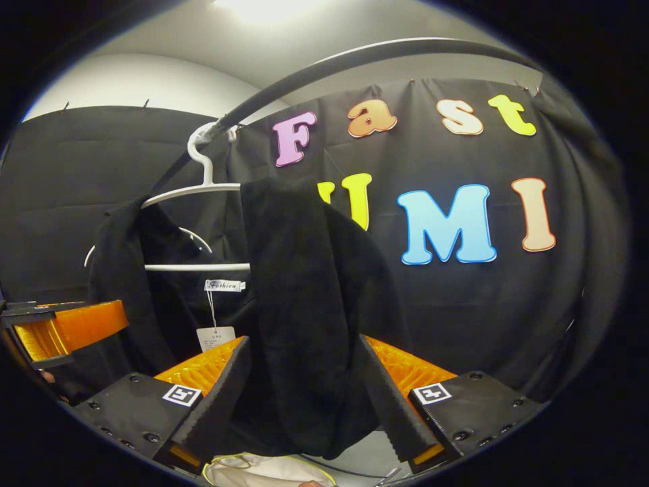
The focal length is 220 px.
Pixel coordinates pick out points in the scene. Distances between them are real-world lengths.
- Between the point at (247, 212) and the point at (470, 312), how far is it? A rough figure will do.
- Approximately 758 mm.
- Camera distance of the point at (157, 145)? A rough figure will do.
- Roughly 1041 mm.
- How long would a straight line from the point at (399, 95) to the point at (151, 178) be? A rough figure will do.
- It comes to 1564 mm.
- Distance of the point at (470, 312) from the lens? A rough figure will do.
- I'd estimate 582 mm.
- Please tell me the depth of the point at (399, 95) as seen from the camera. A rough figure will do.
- Approximately 746 mm.
